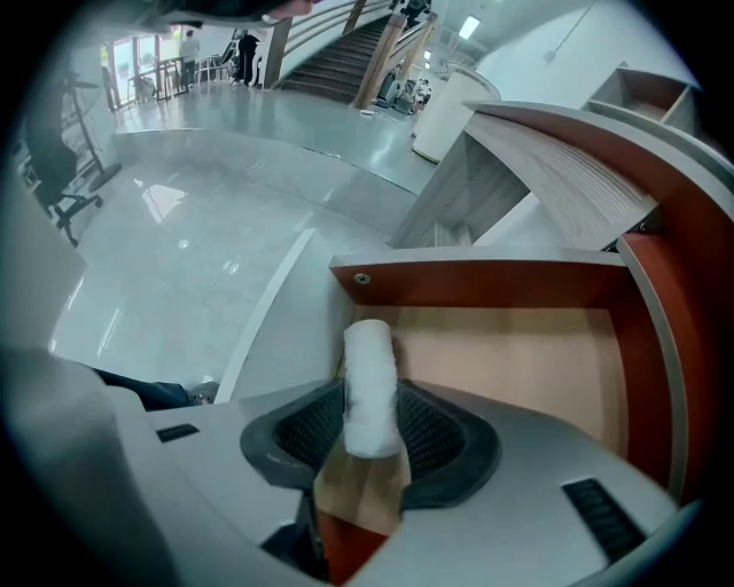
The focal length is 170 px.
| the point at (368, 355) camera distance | 4 in. |
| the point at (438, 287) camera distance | 5 in. |
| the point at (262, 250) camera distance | 26 in. |
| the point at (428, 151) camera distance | 42 in. |
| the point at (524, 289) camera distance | 4 in. |
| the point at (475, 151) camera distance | 17 in. |
